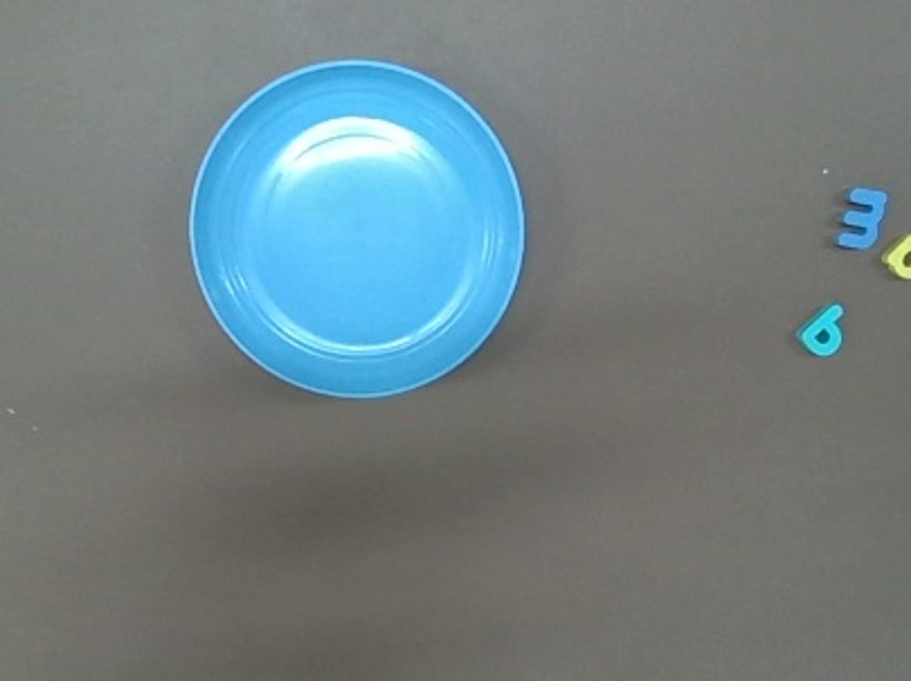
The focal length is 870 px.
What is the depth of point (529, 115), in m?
0.525
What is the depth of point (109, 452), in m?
0.570
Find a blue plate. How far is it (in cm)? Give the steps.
Position in the image: (358, 232)
Edges: (238, 110), (475, 346)
Size in the image = sqrt((475 - 238)^2 + (346 - 110)^2) = 334 px
Physical size ≈ 19.8 cm
Distance from the camera = focal length * physical size / size in the image = 870 * 19.8 / 334 = 51.6 cm
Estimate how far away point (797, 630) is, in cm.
62.2
